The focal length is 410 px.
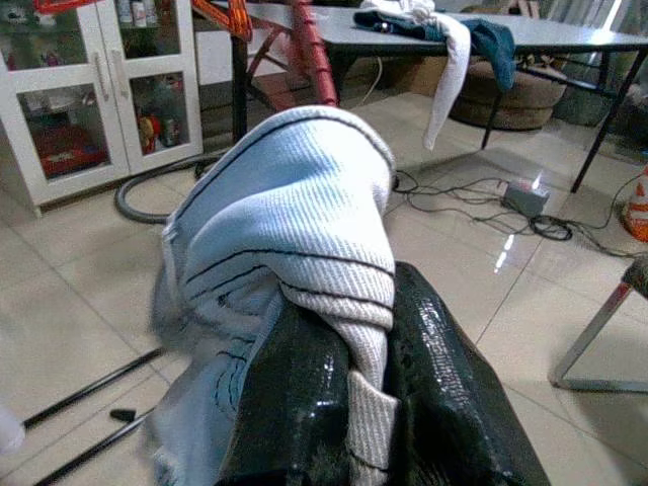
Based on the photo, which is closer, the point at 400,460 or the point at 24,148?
the point at 400,460

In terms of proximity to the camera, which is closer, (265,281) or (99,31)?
(265,281)

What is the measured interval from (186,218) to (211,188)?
15mm

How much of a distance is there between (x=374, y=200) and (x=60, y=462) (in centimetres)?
100.8

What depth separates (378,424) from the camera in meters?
0.061

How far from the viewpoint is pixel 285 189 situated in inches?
2.92

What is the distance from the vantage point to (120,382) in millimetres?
940

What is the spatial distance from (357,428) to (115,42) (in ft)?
5.429

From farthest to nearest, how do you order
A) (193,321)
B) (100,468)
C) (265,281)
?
(100,468) → (193,321) → (265,281)

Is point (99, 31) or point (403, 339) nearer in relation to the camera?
point (403, 339)

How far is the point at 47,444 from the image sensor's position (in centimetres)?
82.7

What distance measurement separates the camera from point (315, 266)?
6.4cm

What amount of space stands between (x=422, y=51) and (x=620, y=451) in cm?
100.9

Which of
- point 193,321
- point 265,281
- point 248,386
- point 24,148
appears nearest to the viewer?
point 248,386

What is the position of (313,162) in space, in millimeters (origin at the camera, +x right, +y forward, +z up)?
(-2, 73, 14)

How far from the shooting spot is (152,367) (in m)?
0.974

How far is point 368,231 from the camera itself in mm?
68

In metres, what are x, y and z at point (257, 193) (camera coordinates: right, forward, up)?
(-0.013, 0.080, 0.009)

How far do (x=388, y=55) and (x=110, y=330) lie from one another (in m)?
0.974

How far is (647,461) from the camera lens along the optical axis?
2.894 ft

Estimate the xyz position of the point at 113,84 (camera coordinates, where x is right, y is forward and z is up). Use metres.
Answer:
(-0.743, 1.429, 0.544)

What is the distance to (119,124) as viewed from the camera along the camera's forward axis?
149.7 centimetres

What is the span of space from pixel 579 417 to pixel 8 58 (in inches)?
73.47
